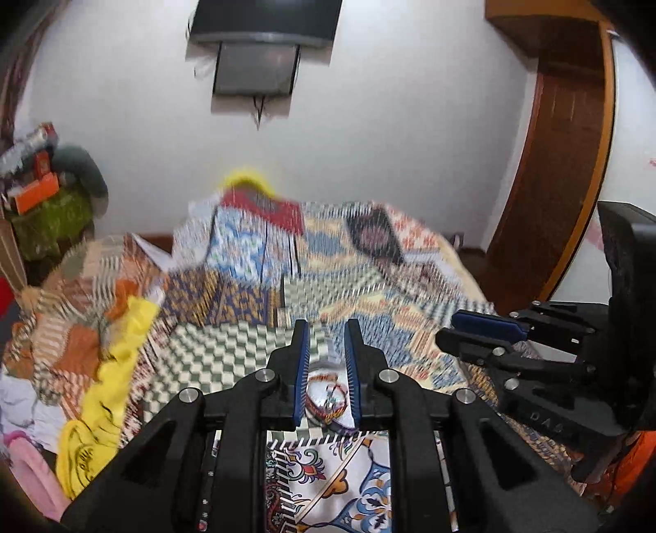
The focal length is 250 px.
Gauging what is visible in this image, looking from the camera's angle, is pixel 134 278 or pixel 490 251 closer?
pixel 134 278

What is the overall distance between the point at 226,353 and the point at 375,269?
353 millimetres

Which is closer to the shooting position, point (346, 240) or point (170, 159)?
point (346, 240)

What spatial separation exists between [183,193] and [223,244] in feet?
3.303

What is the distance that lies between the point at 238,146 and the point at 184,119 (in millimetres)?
347

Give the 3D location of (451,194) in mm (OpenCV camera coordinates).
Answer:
(921, -528, 1689)

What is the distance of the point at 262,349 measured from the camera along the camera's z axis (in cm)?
33.6

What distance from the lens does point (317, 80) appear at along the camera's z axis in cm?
106.3

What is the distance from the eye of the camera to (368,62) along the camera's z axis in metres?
1.043

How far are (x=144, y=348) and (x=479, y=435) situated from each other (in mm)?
443

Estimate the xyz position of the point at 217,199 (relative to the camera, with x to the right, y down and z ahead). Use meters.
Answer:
(-0.301, -0.175, 0.617)

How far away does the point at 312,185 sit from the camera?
4.647 feet

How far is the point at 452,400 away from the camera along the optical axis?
6.5 cm

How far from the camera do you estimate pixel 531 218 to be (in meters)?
1.480

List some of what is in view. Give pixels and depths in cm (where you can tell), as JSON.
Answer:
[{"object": "wall TV", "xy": [254, 70], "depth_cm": 90.0}, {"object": "yellow cloth", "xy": [110, 369]}, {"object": "red-orange bracelet", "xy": [328, 404]}, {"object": "wooden door", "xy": [565, 164]}]

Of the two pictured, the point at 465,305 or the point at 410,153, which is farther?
the point at 410,153

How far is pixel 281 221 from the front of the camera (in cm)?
69.3

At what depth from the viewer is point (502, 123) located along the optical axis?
55.30 inches
